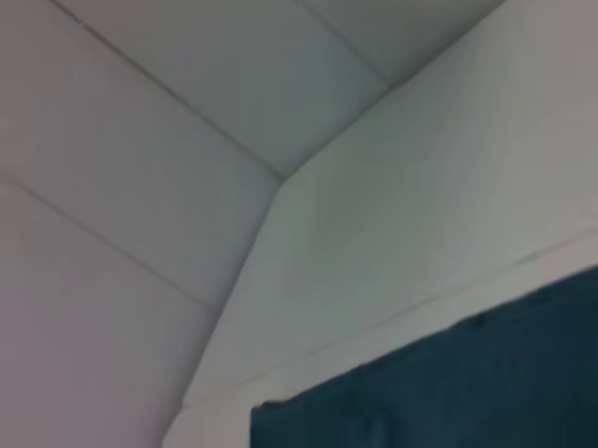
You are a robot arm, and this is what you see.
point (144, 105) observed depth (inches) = 46.3
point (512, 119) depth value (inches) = 24.7
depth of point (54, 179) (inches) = 39.7
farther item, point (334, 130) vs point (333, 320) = point (334, 130)
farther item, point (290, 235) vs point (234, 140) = point (234, 140)
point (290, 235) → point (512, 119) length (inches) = 19.9
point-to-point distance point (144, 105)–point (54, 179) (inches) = 10.3
